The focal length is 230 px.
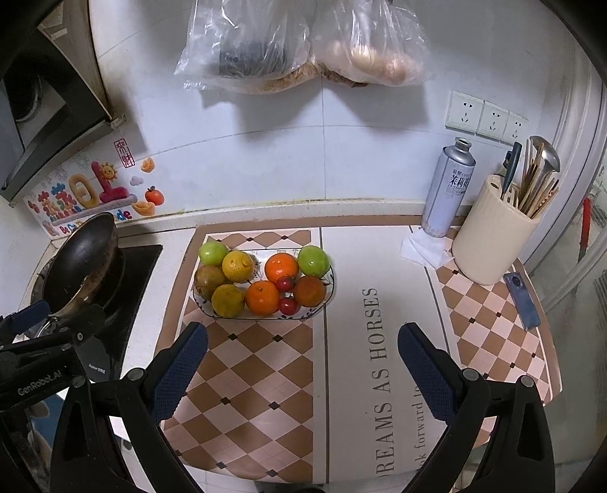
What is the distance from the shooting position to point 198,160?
1.512 ft

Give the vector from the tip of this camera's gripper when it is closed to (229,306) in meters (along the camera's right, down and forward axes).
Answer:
(-0.123, 0.046, 0.250)

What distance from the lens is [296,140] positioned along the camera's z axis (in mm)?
437

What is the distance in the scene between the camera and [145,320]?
42.9 cm

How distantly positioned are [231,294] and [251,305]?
39mm

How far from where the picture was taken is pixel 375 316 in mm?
410

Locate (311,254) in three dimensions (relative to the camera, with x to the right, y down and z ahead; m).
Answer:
(0.018, -0.006, 0.428)

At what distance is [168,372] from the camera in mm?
71

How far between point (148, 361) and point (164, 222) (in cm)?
39.0

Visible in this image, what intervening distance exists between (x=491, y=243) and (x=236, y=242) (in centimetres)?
57.1

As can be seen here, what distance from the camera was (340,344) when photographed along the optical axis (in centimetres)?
38.3

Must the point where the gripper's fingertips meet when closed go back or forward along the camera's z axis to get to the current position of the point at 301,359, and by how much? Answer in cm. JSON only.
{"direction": "forward", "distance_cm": 24.2}

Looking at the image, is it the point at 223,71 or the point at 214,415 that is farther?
the point at 214,415

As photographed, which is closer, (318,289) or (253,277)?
(318,289)

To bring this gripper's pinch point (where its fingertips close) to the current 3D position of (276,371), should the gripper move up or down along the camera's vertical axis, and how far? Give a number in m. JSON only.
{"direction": "down", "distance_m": 0.155}

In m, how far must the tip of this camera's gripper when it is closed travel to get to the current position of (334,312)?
0.307

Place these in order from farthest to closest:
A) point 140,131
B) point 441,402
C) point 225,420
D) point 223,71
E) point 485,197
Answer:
point 140,131 → point 485,197 → point 225,420 → point 223,71 → point 441,402

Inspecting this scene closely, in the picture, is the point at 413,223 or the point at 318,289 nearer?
the point at 318,289

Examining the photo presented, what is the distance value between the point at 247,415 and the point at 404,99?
0.635m

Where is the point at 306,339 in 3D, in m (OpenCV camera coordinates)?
(0.009, 0.143, 0.394)

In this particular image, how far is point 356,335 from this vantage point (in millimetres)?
391

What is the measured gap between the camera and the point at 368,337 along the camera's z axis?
386 mm

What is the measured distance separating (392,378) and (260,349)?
233 mm

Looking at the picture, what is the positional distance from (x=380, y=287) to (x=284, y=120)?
38.2cm

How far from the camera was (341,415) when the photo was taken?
304 mm

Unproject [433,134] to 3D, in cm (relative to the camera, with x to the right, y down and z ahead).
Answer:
(28.6, -26.8, 40.0)

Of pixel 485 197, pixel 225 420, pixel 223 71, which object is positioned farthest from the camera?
pixel 485 197
